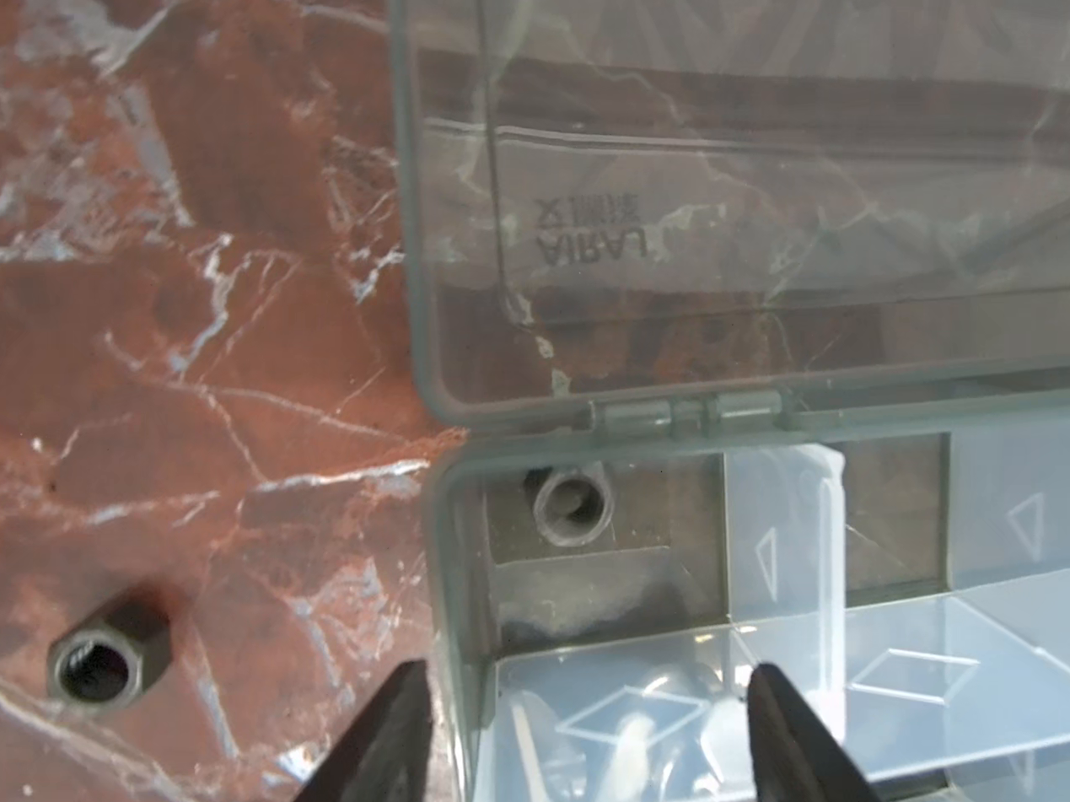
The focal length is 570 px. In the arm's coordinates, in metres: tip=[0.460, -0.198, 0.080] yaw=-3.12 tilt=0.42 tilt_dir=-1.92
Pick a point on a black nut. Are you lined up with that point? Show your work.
Black nut: pixel (113, 653)
Where the gripper would land: (554, 554)
Error right in the picture ~ -0.109 m
Error up in the picture ~ -0.017 m
Picture right, in the arm's axes = (cos(yaw), sin(yaw)) = (cos(-3.12), sin(-3.12)) = (-1.000, -0.022)
Picture up, in the arm's axes = (-sin(yaw), cos(yaw)) = (0.022, -1.000)
Move = error right * picture right + error up * picture up = -0.109 * (-1.000, -0.022) + (-0.017) * (0.022, -1.000) = (0.109, 0.019) m
Goal = tip + move = (0.460, -0.198) + (0.109, 0.019) = (0.569, -0.179) m
Distance to move = sqrt(0.109**2 + 0.019**2) = 0.111 m
Lined up (within 0.02 m)? 0.111 >= 0.02, so no
